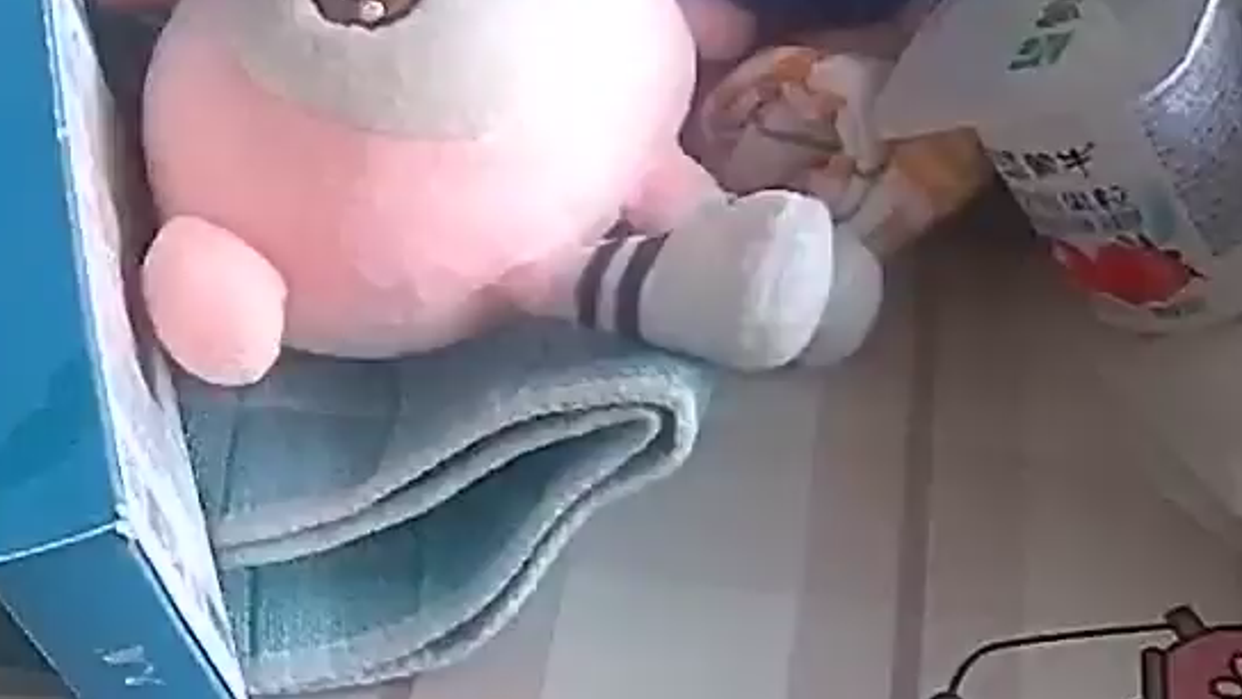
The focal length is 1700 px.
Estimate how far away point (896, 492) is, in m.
0.299
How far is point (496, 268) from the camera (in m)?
0.263
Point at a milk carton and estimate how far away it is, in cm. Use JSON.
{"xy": [1135, 149], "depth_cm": 28.0}
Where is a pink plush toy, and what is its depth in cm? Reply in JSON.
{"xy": [421, 103], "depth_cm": 25.2}
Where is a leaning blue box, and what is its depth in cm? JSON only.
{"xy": [67, 332], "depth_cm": 20.6}
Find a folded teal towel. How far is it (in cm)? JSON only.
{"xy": [466, 492], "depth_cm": 26.7}
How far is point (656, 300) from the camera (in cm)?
26.3
